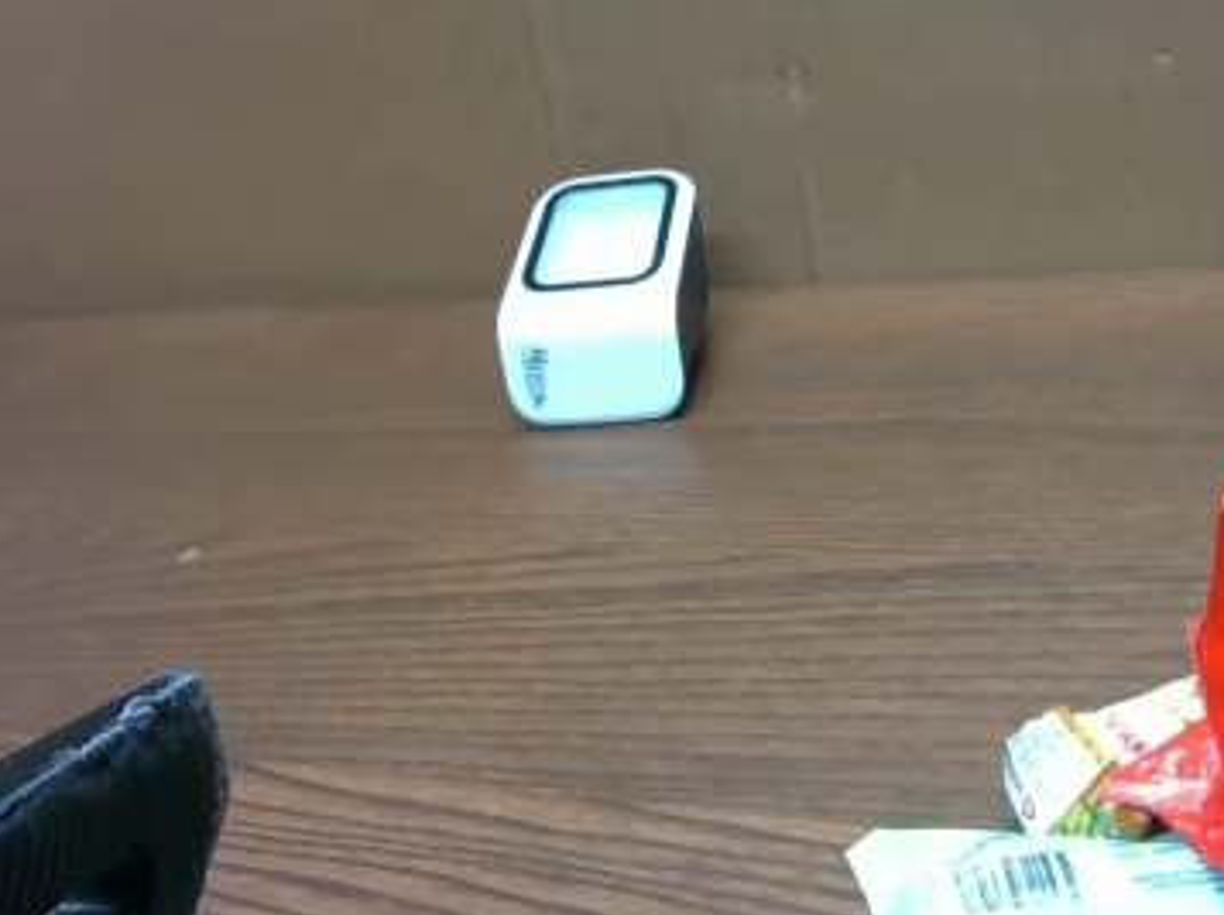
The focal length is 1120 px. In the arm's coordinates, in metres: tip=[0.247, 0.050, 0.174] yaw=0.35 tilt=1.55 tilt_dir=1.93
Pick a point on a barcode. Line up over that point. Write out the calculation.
Barcode: at (992, 882)
Spot straight below the gripper: below the image
Gap right in the image ≈ 0.027 m
Gap up in the image ≈ 0.077 m
Image right, in the arm's axes = (cos(yaw), sin(yaw)) = (cos(0.35), sin(0.35)) = (0.939, 0.343)
Image up, in the arm's axes = (-sin(yaw), cos(yaw)) = (-0.343, 0.939)
Move = gap right × image right + gap up × image up = 0.027 × (0.939, 0.343) + 0.077 × (-0.343, 0.939) = (-0.001, 0.082) m
Goal = tip + move = (0.247, 0.050) + (-0.001, 0.082) = (0.246, 0.132) m
Length of the move = √((-0.001)² + 0.082²) = 0.082 m
Lined up before the move (within 0.02 m)? 0.082 ≥ 0.02, so no
